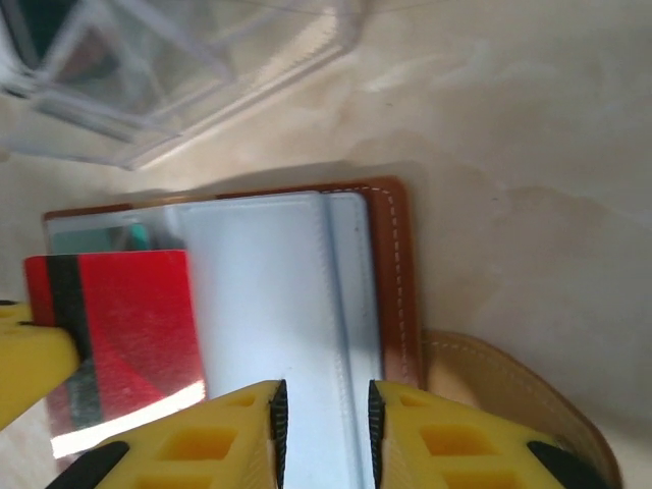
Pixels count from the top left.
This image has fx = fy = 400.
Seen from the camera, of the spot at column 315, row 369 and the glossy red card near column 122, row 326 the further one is the glossy red card near column 122, row 326.
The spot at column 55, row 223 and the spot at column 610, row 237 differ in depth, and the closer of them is the spot at column 610, row 237.
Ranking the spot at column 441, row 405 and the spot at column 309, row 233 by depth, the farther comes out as the spot at column 309, row 233.
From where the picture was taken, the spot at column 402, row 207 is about 99 mm away.
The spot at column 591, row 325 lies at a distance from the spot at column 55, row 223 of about 181 mm.
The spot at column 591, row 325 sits 86 mm from the camera.
